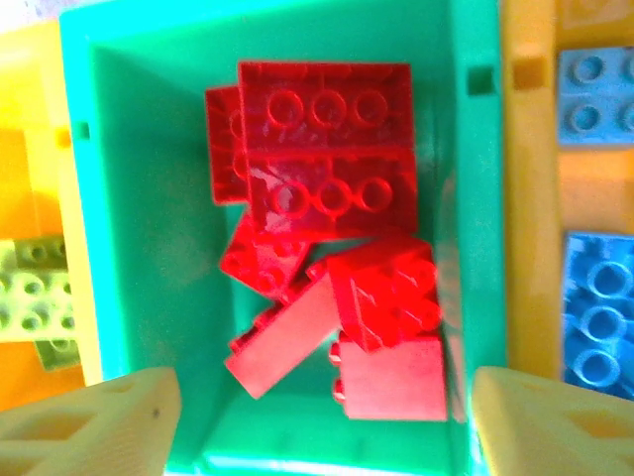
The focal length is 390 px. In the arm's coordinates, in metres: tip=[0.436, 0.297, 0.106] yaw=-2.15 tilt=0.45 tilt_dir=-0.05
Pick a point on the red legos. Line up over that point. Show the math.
Red legos: pixel (327, 189)
Going straight down, the gripper lands at: (351, 335)
Offset right in the picture ≈ -0.011 m
Offset up in the picture ≈ 0.050 m
Picture right, in the arm's axes = (cos(yaw), sin(yaw)) = (cos(-2.15), sin(-2.15)) = (-0.547, -0.837)
Picture up, in the arm's axes = (-sin(yaw), cos(yaw)) = (0.837, -0.547)
Move = offset right × picture right + offset up × picture up = -0.011 × (-0.547, -0.837) + 0.050 × (0.837, -0.547) = (0.048, -0.018) m
Goal = tip + move = (0.436, 0.297) + (0.048, -0.018) = (0.484, 0.279) m
Length of the move = √(0.048² + (-0.018)²) = 0.051 m
Lined up already (within 0.02 m)? 0.051 ≥ 0.02, so no
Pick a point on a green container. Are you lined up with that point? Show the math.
Green container: pixel (150, 249)
Going straight down, the gripper lands at: (351, 335)
Offset right in the picture ≈ -0.067 m
Offset up in the picture ≈ 0.030 m
Picture right, in the arm's axes = (cos(yaw), sin(yaw)) = (cos(-2.15), sin(-2.15)) = (-0.547, -0.837)
Picture up, in the arm's axes = (-sin(yaw), cos(yaw)) = (0.837, -0.547)
Move = offset right × picture right + offset up × picture up = -0.067 × (-0.547, -0.837) + 0.030 × (0.837, -0.547) = (0.062, 0.040) m
Goal = tip + move = (0.436, 0.297) + (0.062, 0.040) = (0.498, 0.337) m
Length of the move = √(0.062² + 0.040²) = 0.074 m
Lined up (within 0.02 m)? 0.074 ≥ 0.02, so no
